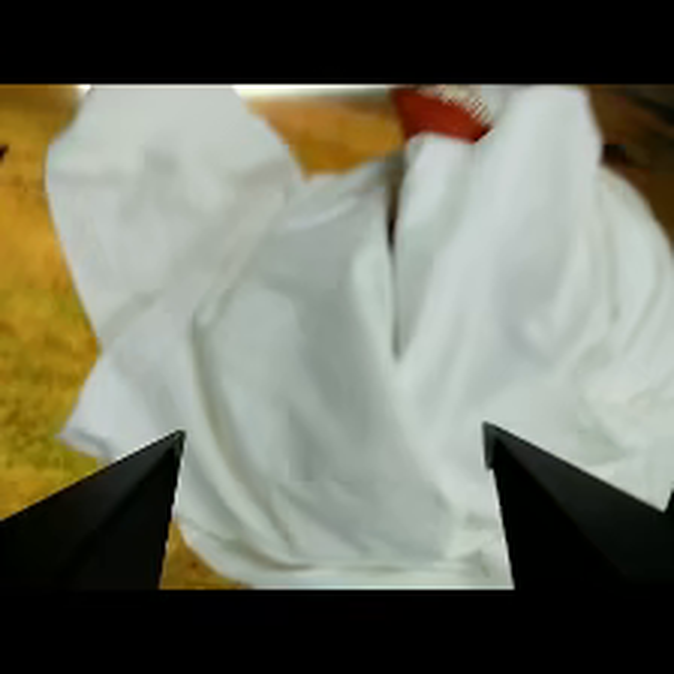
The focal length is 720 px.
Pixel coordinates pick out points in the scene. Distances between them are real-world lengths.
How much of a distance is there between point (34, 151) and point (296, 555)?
22.5 centimetres

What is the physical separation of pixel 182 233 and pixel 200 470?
117 mm

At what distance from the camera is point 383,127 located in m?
0.41

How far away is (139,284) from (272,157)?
95 millimetres

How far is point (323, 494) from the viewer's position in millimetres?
332

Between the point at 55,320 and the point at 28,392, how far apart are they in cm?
3.6

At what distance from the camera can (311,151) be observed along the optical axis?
39.2 cm

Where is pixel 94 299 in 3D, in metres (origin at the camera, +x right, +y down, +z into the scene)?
(-0.105, -0.024, 0.346)

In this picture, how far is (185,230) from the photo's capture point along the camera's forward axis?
1.181ft

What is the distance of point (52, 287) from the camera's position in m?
0.34

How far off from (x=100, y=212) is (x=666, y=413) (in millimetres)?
340

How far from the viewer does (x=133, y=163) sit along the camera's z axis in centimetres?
35.2

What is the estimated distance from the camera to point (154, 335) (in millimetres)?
349

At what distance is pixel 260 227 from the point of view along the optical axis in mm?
368

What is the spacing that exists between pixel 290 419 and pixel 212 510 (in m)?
0.06

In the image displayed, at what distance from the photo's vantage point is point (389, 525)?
333mm

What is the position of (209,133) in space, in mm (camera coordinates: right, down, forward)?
(-53, -108, 365)

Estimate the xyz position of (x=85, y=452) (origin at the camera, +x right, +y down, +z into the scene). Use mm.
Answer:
(-109, 50, 343)
